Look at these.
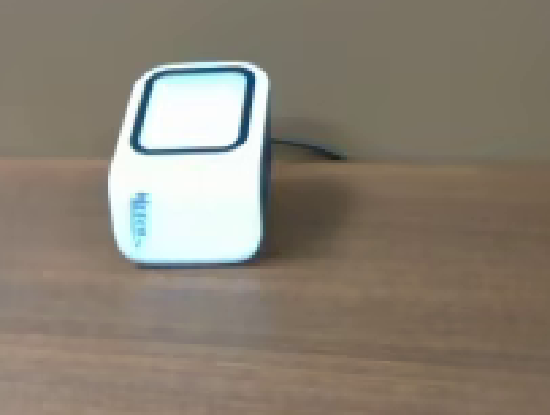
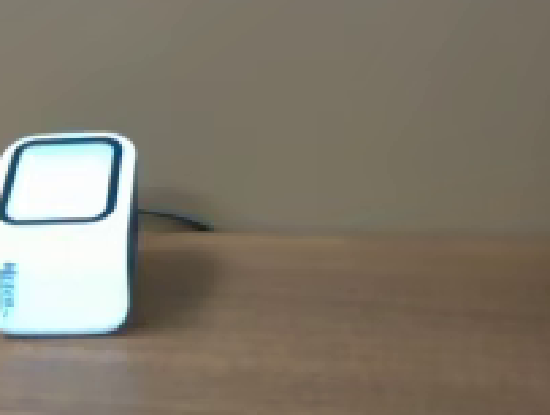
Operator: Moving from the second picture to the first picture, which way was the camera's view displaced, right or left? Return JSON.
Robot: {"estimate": "left"}
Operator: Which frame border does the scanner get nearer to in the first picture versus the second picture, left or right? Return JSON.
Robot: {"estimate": "right"}
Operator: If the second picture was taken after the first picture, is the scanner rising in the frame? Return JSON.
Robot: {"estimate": "no"}
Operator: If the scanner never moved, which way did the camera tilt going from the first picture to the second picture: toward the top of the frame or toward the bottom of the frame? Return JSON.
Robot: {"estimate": "toward the top of the frame"}
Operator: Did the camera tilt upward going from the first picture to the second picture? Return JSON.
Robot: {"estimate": "yes"}
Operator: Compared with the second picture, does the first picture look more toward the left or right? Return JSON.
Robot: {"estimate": "left"}
